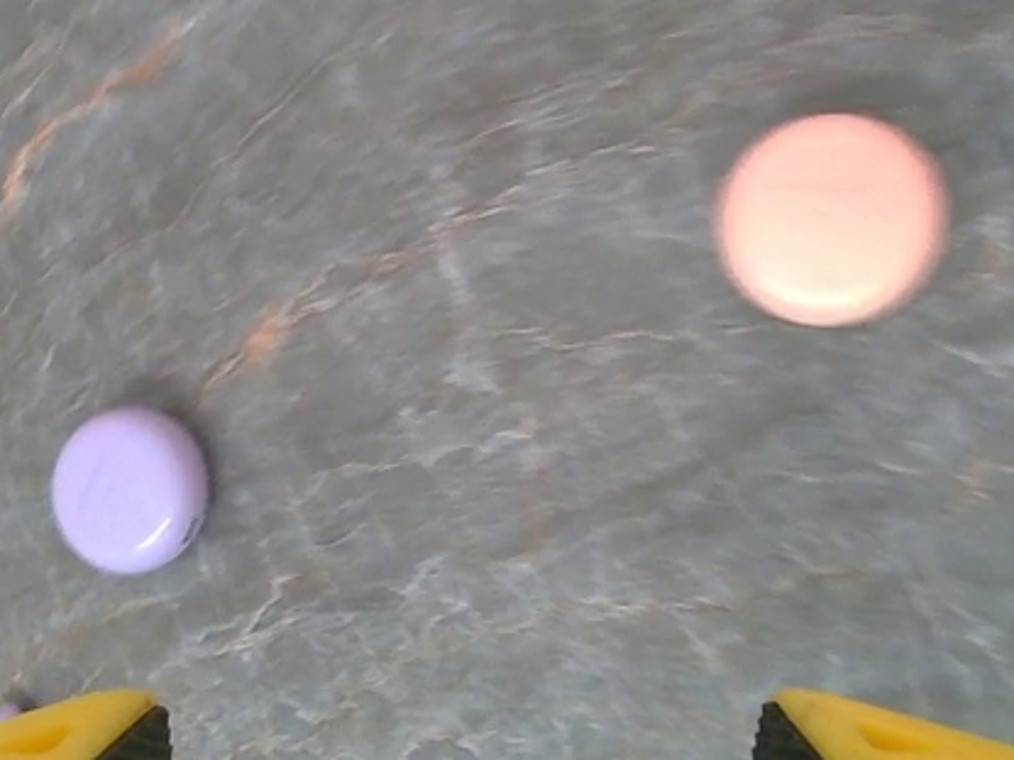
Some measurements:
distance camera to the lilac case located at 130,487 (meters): 0.28
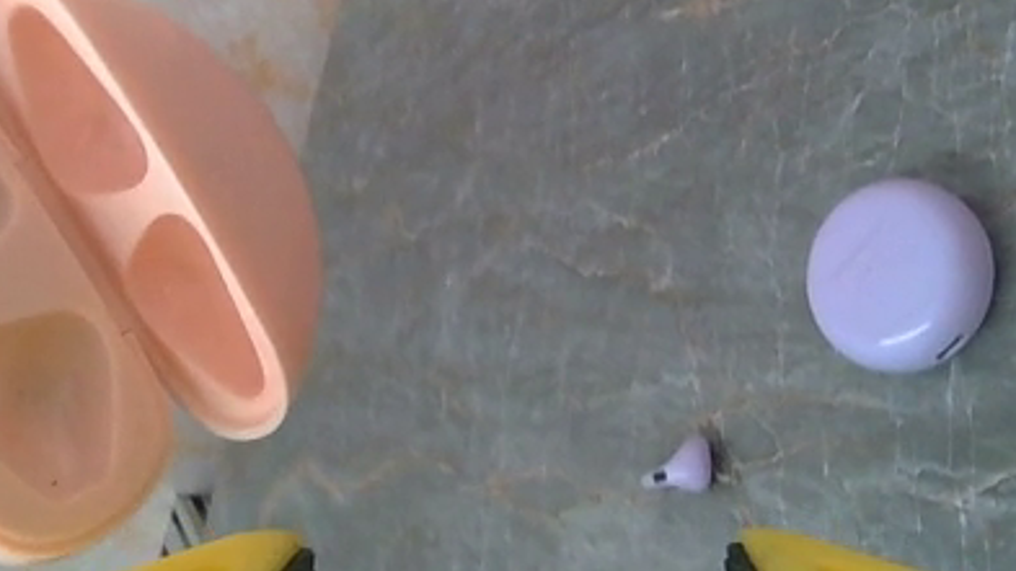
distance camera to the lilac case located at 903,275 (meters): 0.25
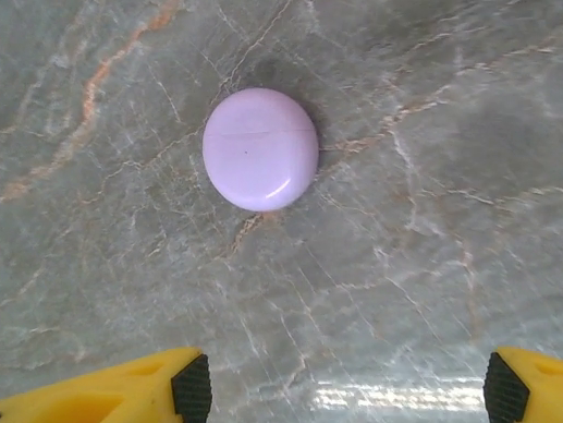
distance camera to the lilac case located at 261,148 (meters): 0.16
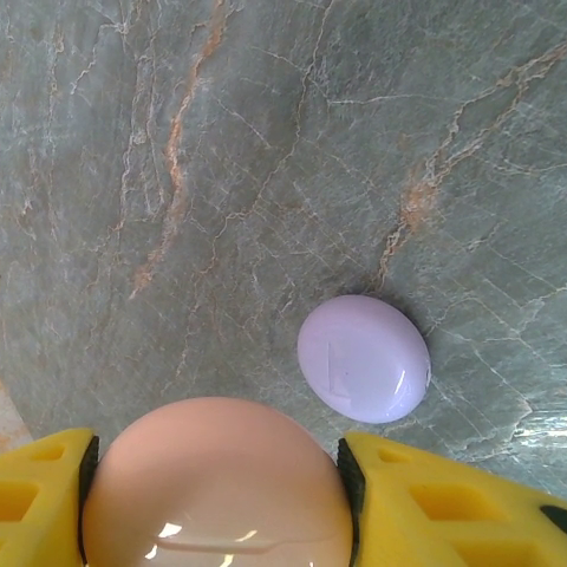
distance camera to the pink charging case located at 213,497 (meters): 0.07
